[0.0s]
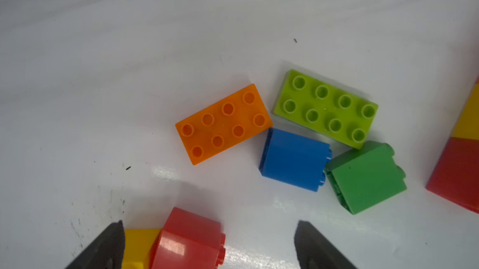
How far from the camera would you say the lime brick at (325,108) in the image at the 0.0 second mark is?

144 mm

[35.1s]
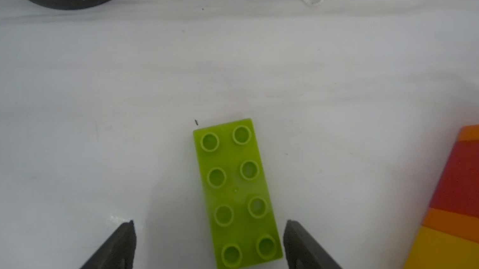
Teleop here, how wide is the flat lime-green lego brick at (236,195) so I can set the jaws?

31 mm

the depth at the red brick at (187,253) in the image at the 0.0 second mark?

133 mm

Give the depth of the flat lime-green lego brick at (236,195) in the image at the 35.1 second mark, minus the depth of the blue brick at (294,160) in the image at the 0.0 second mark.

-38 mm

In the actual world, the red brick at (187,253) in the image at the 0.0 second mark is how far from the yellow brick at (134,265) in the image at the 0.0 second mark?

32 mm

